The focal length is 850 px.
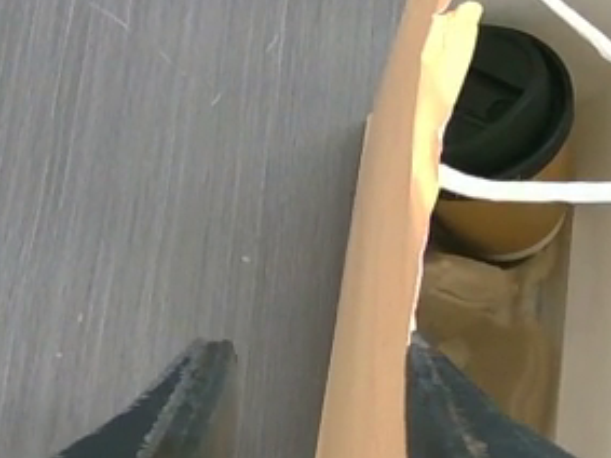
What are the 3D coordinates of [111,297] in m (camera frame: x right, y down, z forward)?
(-0.102, 0.036, 0.448)

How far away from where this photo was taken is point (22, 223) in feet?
1.498

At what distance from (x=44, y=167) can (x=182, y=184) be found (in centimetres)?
7.5

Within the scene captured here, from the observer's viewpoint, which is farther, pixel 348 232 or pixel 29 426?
pixel 348 232

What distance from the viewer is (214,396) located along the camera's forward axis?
119 millimetres

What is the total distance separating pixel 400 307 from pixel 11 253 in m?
0.311

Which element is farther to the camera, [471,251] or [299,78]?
[299,78]

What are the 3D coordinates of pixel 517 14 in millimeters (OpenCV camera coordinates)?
(93, -94, 372)

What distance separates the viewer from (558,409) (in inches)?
15.81

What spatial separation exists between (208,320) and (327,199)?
3.70 inches

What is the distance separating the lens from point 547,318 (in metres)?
0.416

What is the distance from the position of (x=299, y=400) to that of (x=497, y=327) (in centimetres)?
10.9

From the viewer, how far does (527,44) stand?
1.197 ft

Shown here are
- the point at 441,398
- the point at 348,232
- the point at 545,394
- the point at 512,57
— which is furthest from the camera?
the point at 348,232

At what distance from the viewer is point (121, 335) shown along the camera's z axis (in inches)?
17.41

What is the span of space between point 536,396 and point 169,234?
0.209 m

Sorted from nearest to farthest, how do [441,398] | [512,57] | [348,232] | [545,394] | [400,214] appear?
1. [441,398]
2. [400,214]
3. [512,57]
4. [545,394]
5. [348,232]

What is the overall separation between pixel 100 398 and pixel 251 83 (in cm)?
19.4

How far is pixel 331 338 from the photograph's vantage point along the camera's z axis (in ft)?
1.474

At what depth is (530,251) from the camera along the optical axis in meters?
0.423

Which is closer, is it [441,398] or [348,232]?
[441,398]

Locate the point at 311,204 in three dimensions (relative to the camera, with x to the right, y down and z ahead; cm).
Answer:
(0.4, -1.4, 47.2)

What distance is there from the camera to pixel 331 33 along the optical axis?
506 millimetres
